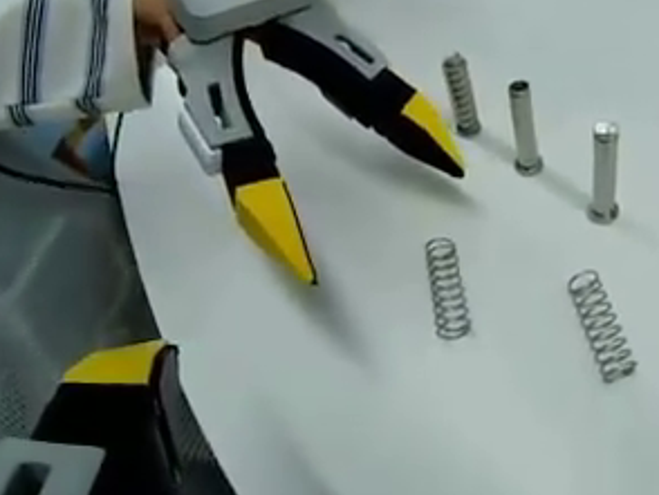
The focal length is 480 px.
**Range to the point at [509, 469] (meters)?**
The point at [509, 469] sits about 0.167 meters away.

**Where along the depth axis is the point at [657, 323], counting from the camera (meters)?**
0.172 meters.

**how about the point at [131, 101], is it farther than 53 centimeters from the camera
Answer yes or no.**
no

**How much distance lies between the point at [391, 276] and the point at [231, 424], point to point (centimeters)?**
Close to 11.6 centimeters.

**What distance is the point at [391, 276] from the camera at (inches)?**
9.9 inches.

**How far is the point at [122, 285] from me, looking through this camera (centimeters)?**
Roughly 34.4 centimeters.

